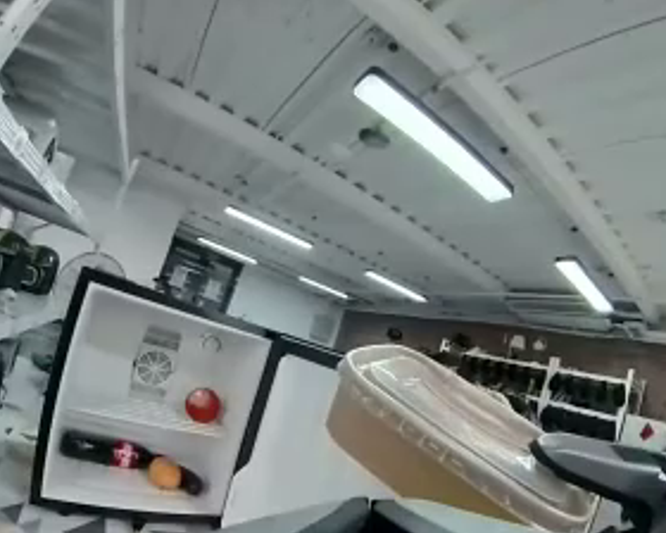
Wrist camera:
point (396,55) further than 10 ft from cam -> No.
Distance of point (569,193) from camera < 10 ft? -> Yes.
Which is further into the scene, the fridge near (146,400) or the container near (436,431)? -> The fridge.
Tell me which of point (269,291) and point (443,113) sits nearer to the lens. -> Point (443,113).
